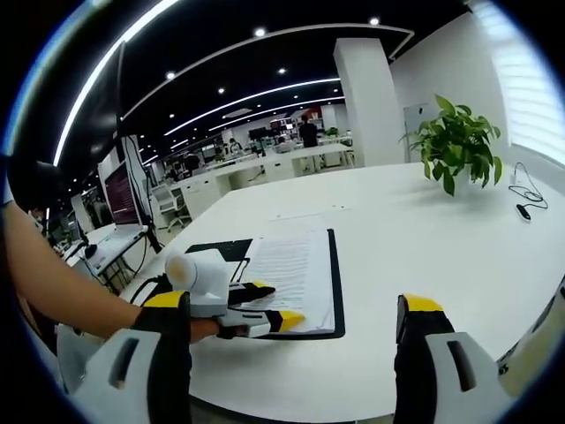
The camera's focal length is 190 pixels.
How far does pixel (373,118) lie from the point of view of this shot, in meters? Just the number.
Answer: 2.290
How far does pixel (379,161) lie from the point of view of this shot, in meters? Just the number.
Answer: 2.546
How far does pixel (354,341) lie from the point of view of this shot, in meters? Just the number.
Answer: 0.207
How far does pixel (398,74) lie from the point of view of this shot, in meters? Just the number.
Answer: 2.499
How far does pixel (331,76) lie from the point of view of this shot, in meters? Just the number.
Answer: 3.995
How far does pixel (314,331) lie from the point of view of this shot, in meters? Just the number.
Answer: 0.234
